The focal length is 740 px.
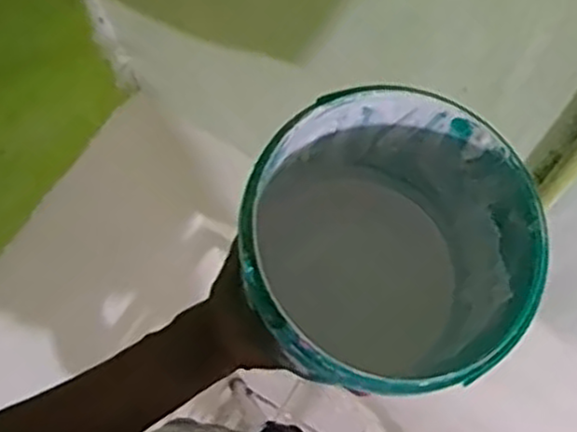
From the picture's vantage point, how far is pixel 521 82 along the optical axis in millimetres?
507

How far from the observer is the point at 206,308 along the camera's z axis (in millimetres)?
543

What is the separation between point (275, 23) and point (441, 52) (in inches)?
15.45

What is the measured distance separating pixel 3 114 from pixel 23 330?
0.357 metres

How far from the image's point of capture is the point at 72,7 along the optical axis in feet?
2.691

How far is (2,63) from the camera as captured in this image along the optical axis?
0.757m

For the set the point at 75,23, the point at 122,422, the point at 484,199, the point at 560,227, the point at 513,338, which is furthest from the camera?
the point at 75,23

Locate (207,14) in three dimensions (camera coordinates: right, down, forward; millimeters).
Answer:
(-95, -238, 878)

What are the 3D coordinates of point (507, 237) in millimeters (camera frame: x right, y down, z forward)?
(131, 13, 438)

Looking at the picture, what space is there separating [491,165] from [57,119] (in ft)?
1.984

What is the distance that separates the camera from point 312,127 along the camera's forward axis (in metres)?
0.427

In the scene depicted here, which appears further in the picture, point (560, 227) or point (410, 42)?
point (560, 227)

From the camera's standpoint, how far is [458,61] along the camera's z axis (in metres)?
0.541

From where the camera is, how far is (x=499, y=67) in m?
0.511

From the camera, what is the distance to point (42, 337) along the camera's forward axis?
104.2 cm

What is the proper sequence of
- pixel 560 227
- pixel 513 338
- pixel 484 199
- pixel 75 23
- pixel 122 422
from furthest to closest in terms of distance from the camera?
1. pixel 75 23
2. pixel 560 227
3. pixel 122 422
4. pixel 484 199
5. pixel 513 338

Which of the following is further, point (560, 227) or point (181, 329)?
point (560, 227)

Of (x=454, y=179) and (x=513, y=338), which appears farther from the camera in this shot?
(x=454, y=179)

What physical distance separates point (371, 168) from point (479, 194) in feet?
0.281

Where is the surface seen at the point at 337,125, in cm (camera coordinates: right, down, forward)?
(3.0, -5.5, 44.5)

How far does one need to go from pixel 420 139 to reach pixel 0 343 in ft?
2.467

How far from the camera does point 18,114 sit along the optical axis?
2.702 feet

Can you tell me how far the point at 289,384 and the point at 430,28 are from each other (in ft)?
8.128
